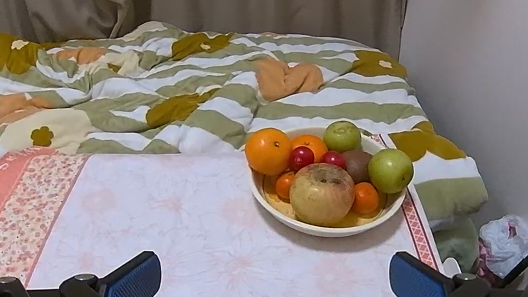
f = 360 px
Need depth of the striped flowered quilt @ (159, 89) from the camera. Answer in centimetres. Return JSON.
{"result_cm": 104.6}

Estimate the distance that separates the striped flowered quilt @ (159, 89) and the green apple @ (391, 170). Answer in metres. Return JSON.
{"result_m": 0.841}

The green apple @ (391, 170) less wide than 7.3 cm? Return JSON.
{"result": true}

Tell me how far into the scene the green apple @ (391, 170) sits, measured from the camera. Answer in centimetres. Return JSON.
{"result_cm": 40.1}

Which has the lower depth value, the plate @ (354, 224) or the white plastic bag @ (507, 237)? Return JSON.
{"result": "plate"}

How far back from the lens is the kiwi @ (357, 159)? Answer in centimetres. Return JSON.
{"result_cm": 45.0}

